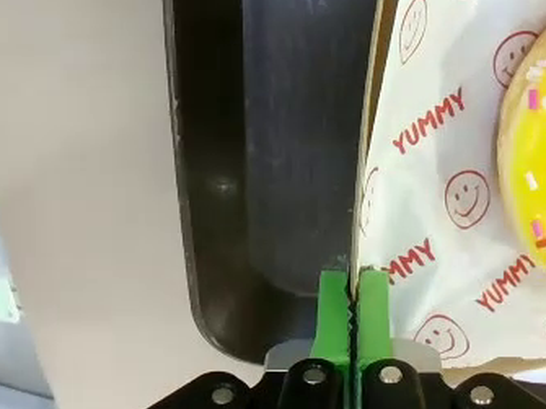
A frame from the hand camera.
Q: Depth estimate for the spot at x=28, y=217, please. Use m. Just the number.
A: 0.497
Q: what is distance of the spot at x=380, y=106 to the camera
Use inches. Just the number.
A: 6.1
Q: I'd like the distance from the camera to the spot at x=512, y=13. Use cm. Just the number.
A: 15.2
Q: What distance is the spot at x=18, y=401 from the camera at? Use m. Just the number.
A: 1.953
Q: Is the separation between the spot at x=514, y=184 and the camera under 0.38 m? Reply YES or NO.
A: YES
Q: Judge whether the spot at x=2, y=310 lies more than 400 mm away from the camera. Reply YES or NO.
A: YES
